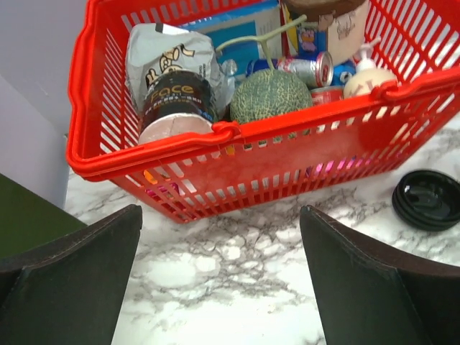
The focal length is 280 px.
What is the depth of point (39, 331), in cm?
7.3
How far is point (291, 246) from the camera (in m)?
0.429
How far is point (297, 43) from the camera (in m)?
0.432
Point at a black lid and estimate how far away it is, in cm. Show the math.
Position in the image: (425, 200)
Opposite edges: (425, 169), (425, 230)
Size in the image = 230 − 169 = 61 px
Real size ≈ 9.1 cm
Depth = focal length × real size ÷ size in the image = 280 × 9.1 ÷ 61 = 41.8 cm
